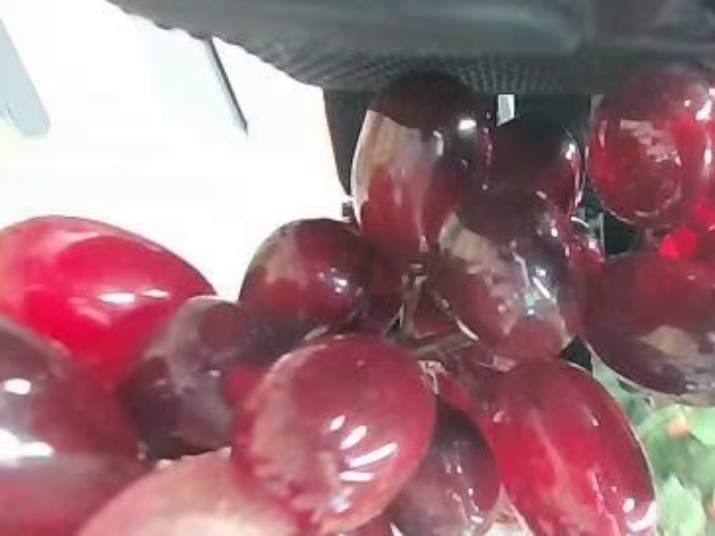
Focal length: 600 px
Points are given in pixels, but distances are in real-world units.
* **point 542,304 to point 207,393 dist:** 38 mm
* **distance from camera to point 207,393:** 70 mm
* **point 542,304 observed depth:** 67 mm
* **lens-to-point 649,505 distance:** 84 mm
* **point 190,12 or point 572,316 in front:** Point 190,12
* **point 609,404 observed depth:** 76 mm
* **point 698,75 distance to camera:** 67 mm
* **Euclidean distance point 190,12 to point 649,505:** 87 mm
